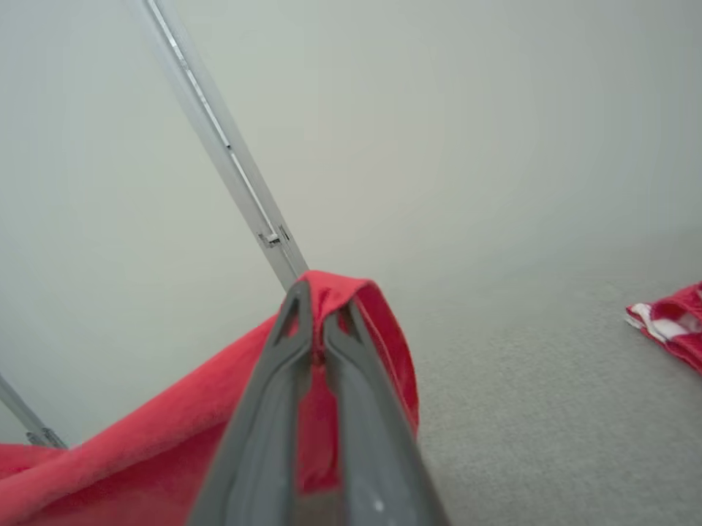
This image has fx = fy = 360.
Estimate the camera's range to the spot at (x=564, y=183).
Answer:
It's about 0.694 m away.
Is the spot at (x=367, y=205) at less than 1.6 m from the camera? Yes or no?
Answer:
Yes
distance from camera to the spot at (x=108, y=22)?
Answer:
Roughly 0.612 m from the viewpoint.
Give me the range from the camera to the spot at (x=42, y=150).
Answer:
I'd estimate 0.705 m.
What is the depth value of the spot at (x=246, y=302)?
Answer:
Approximately 0.817 m.
What is the distance between the camera and the spot at (x=586, y=101)?
Answer:
Looks like 0.646 m.
